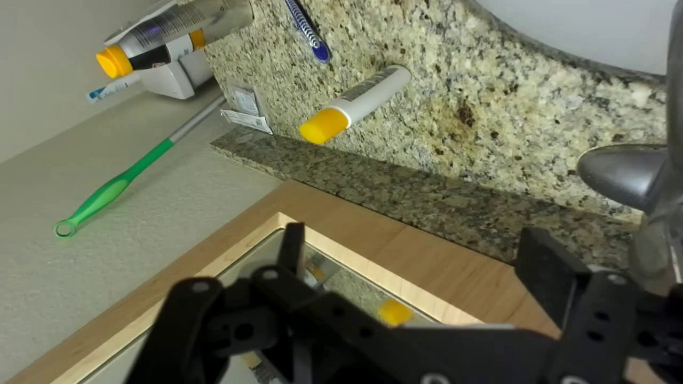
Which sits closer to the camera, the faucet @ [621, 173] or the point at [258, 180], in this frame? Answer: the faucet @ [621, 173]
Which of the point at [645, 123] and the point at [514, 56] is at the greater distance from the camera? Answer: the point at [514, 56]
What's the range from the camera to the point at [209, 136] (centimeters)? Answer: 85cm
